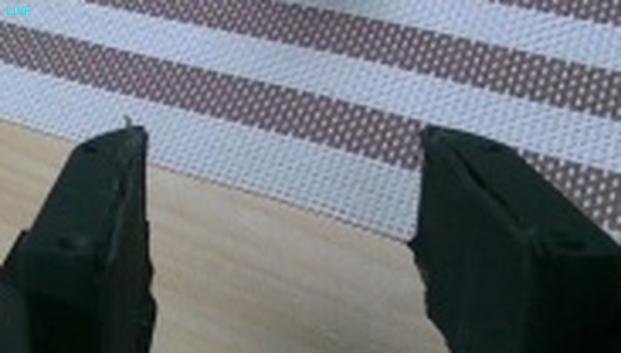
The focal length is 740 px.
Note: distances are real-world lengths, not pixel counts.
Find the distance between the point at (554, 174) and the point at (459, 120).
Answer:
0.021 m
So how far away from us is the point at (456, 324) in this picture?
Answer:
0.093 m
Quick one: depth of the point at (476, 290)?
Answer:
0.086 m
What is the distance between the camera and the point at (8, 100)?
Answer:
0.168 m
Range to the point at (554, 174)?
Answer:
0.146 m
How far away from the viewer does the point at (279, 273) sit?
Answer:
0.142 m
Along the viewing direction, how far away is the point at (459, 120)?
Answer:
0.153 m
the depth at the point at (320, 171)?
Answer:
0.151 m
